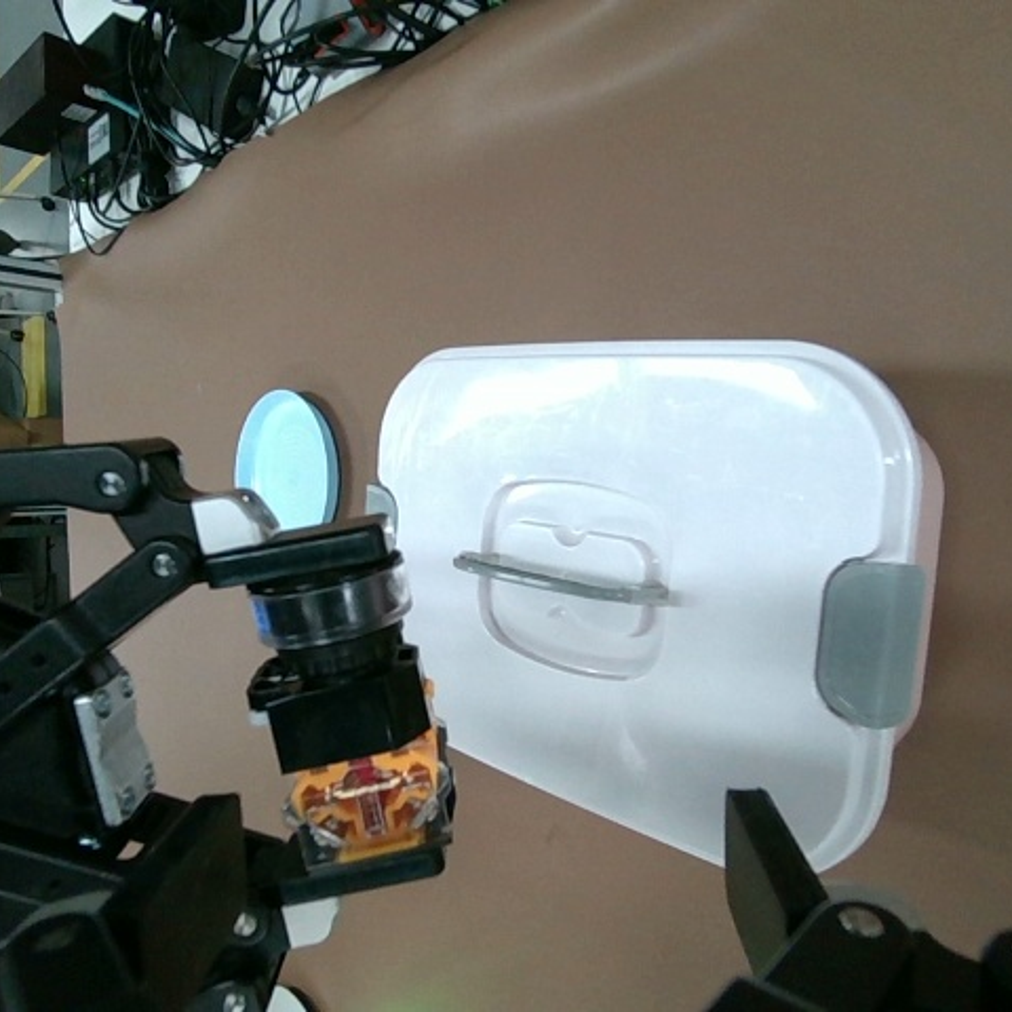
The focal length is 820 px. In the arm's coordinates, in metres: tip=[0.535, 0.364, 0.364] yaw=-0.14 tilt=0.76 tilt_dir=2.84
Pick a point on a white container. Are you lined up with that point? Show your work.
White container: pixel (667, 547)
Where the gripper would land if lowered vertically: (869, 658)
Gap right in the image ≈ -0.095 m
Gap up in the image ≈ 0.040 m
Image right, in the arm's axes = (cos(yaw), sin(yaw)) = (cos(-0.14), sin(-0.14)) = (0.990, -0.140)
Image up, in the arm's axes = (-sin(yaw), cos(yaw)) = (0.140, 0.990)
Move = gap right × image right + gap up × image up = -0.095 × (0.990, -0.140) + 0.040 × (0.140, 0.990) = (-0.088, 0.053) m
Goal = tip + move = (0.535, 0.364) + (-0.088, 0.053) = (0.447, 0.417) m
Length of the move = √((-0.088)² + 0.053²) = 0.103 m
Lined up (within 0.02 m)? 0.103 ≥ 0.02, so no
